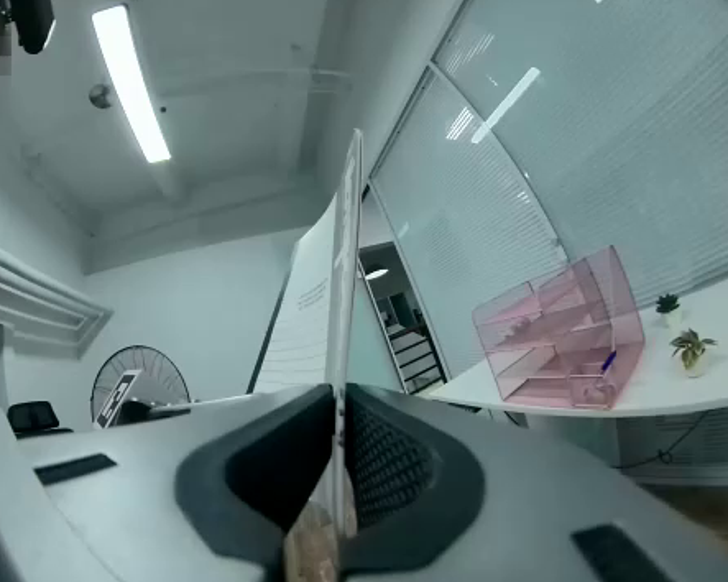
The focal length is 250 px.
Depth reading at the spot at (x=317, y=107) (feet)?
6.7 feet.
Work out whether the spot at (x=477, y=91) or the spot at (x=143, y=189) is the more distant one.
The spot at (x=143, y=189).
Estimate, in the real 3D scene, the distance from the spot at (x=132, y=161) to the spot at (x=477, y=91). [feet]
9.4 feet.
Please compare the spot at (x=400, y=92) and the spot at (x=132, y=161) and say which is nearer to the camera.
The spot at (x=400, y=92).
